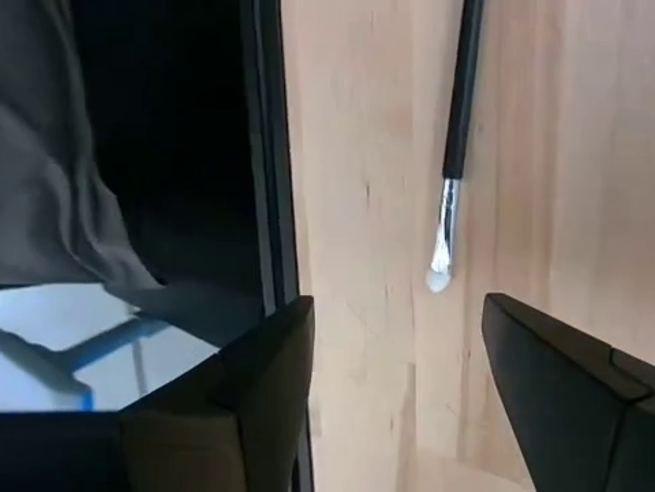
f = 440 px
Relative to the spot at pixel <562, 369>, the spot at pixel <396, 37> is further back by 67 mm.
The black frame rail at <266, 151> and the spot at pixel <628, 211> are 130 mm apart.
From the look of it, the black frame rail at <266, 151> is 183 mm from the camera.
The spot at pixel <408, 369> lies at a distance from the spot at pixel <382, 287> of about 32 mm.
The camera sees the spot at pixel <262, 122> at a depth of 181 mm.
